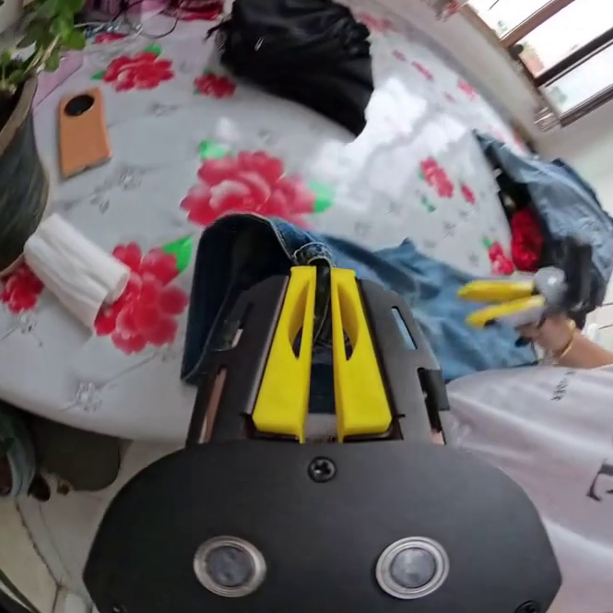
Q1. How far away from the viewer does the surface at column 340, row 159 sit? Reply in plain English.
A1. From where the picture was taken, the surface at column 340, row 159 is about 0.462 metres away.

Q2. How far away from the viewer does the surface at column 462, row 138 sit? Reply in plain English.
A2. From where the picture was taken, the surface at column 462, row 138 is about 0.784 metres away.

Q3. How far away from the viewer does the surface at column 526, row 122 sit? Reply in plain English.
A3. From where the picture was taken, the surface at column 526, row 122 is about 1.364 metres away.

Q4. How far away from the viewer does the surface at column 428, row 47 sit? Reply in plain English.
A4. From where the picture was taken, the surface at column 428, row 47 is about 0.979 metres away.

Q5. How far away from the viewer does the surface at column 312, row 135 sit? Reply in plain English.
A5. From where the picture was taken, the surface at column 312, row 135 is about 0.443 metres away.

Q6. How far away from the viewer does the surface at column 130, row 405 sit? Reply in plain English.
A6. From where the picture was taken, the surface at column 130, row 405 is about 0.260 metres away.

